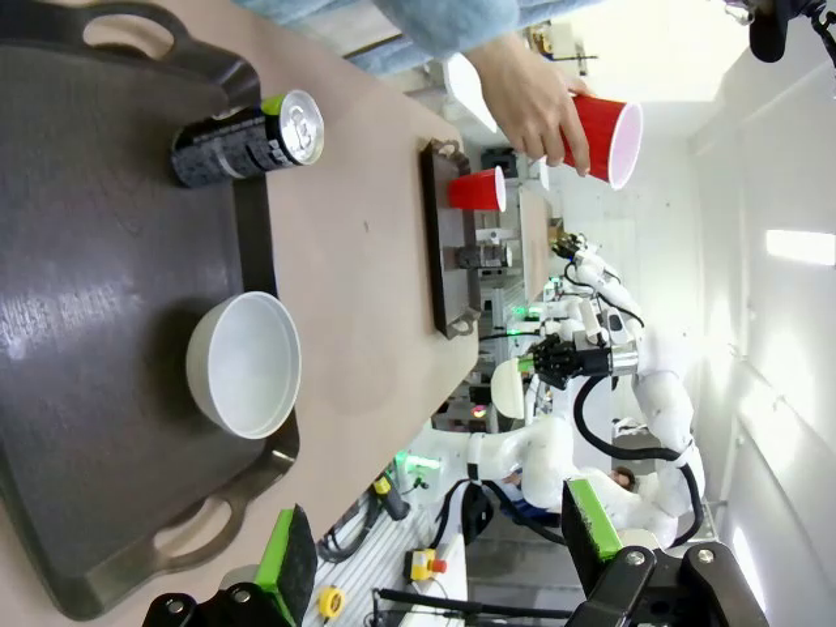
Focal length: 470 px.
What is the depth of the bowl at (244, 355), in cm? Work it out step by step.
Physical span: about 10.9 cm
Edges: (243, 294), (243, 436)
Span in the image = 436 - 294 = 142 px
Distance from the camera = focal length * physical span / span in the image = 470 * 10.9 / 142 = 36.1 cm
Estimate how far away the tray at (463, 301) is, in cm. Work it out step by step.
Physical span: about 39.2 cm
Edges: (442, 143), (459, 334)
Span in the image = sqrt((459 - 442)^2 + (334 - 143)^2) = 192 px
Distance from the camera = focal length * physical span / span in the image = 470 * 39.2 / 192 = 96.0 cm
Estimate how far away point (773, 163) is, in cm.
259.4
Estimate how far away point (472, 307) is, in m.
1.057
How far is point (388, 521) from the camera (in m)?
1.014
